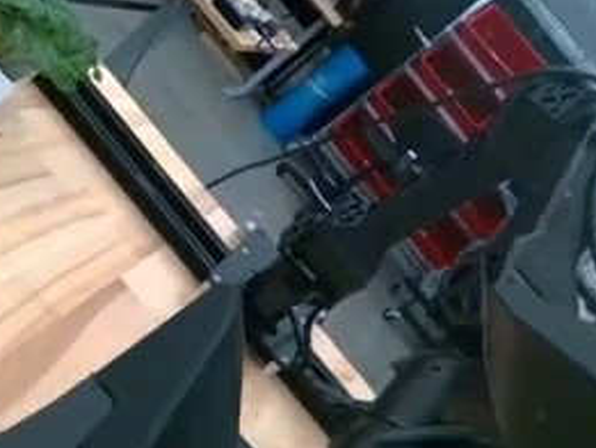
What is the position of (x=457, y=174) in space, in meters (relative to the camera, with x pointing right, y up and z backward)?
(0.139, 0.043, -0.642)

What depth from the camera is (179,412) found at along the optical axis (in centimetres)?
7.1

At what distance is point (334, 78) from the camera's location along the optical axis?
4578 millimetres

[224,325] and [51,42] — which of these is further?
[51,42]

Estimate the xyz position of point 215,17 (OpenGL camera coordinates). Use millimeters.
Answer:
(-220, 550, -1947)

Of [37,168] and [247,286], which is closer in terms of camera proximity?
[37,168]

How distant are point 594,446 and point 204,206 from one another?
2.760ft

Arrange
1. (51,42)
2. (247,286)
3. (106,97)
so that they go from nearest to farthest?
1. (51,42)
2. (247,286)
3. (106,97)

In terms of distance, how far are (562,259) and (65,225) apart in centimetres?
41.3

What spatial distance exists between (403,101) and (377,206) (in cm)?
399.0

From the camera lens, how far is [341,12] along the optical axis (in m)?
4.55

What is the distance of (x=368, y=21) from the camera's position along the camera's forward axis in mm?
4536

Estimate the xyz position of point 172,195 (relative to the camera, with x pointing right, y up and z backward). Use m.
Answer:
(-0.137, 0.032, -0.808)

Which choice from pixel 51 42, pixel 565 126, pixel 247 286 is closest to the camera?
pixel 565 126

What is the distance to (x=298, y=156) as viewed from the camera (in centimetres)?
455.0

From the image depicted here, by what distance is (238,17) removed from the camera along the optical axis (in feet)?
6.84

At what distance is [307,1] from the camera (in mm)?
4324

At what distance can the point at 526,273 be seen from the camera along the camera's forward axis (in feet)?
1.38

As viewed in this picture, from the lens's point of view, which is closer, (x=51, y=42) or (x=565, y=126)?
(x=565, y=126)

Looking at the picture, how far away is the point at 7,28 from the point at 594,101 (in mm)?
437

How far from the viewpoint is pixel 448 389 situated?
1.223 feet

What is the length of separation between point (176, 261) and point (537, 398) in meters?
0.69

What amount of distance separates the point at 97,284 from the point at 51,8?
0.748 ft
